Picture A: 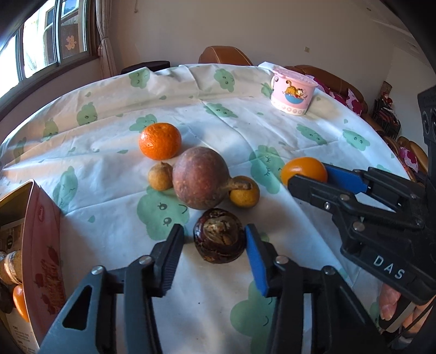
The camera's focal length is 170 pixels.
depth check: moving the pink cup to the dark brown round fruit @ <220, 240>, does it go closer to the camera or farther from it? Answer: closer
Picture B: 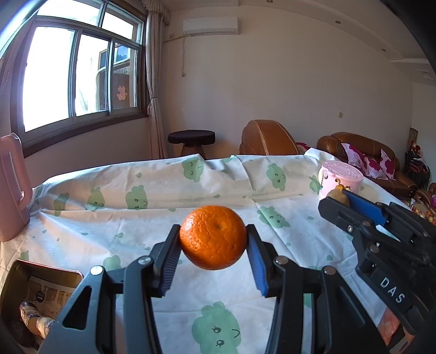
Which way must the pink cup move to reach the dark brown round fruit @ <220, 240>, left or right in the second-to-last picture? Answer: left
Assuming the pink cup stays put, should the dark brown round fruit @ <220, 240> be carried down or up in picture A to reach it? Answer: up
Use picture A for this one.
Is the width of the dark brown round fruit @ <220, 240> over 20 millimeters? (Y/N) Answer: Y
